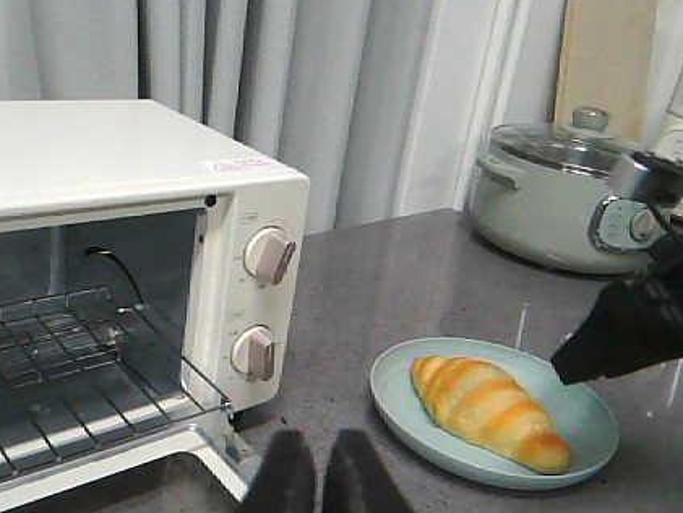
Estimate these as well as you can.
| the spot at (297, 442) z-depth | 0.109 metres. |
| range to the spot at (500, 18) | 1.098 metres. |
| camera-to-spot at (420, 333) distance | 0.789 metres. |
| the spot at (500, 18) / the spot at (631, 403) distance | 0.587 metres. |
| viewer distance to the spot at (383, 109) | 1.014 metres. |
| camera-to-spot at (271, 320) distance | 0.549 metres. |
